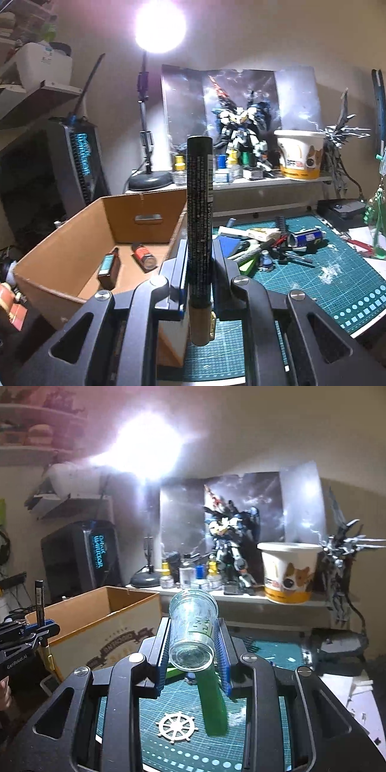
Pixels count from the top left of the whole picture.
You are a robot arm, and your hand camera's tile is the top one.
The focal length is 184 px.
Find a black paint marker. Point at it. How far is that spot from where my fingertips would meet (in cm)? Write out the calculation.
Where the fingertips would meet: pixel (200, 247), depth ≈ 13.1 cm
Black paint marker: pixel (199, 208), depth ≈ 9.0 cm
Ahead = object depth − fingertip depth = 9.0 − 13.1 = -4.1 cm
Right of the fingertips ≈ 0.0 cm
Down from the fingertips ≈ -3.0 cm
Distance = √(ahead² + right² + down²) = √((-4.1)² + 0.0² + (-3.0)²) = 5.1 cm
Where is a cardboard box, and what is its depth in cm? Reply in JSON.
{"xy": [88, 237], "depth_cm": 38.6}
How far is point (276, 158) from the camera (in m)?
0.56
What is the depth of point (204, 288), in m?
0.10
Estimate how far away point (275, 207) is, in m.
0.61
